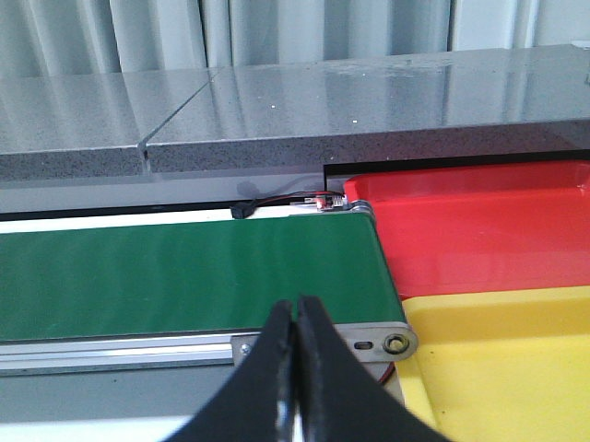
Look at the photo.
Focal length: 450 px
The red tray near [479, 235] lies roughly 41.6 cm from the fingertips.
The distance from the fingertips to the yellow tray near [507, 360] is 26.6 cm.
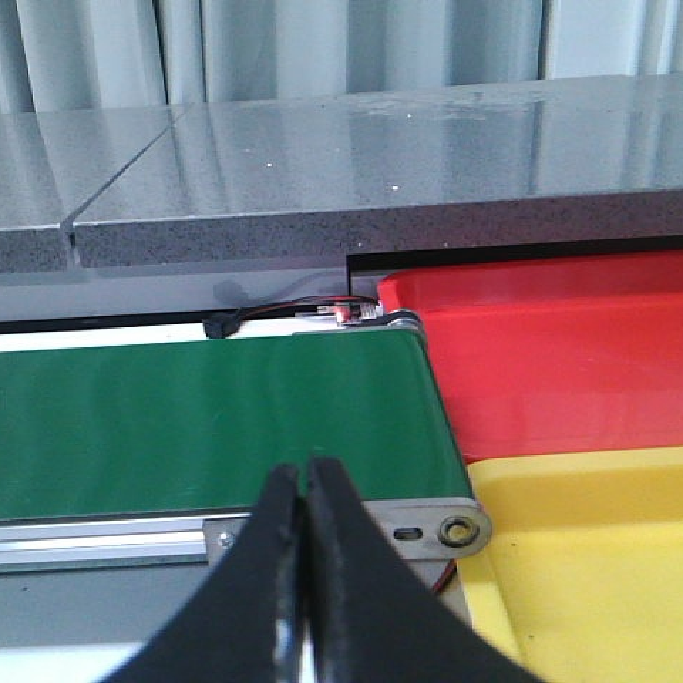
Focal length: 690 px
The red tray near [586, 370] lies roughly 40.8 cm from the fingertips.
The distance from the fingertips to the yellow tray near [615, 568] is 25.6 cm.
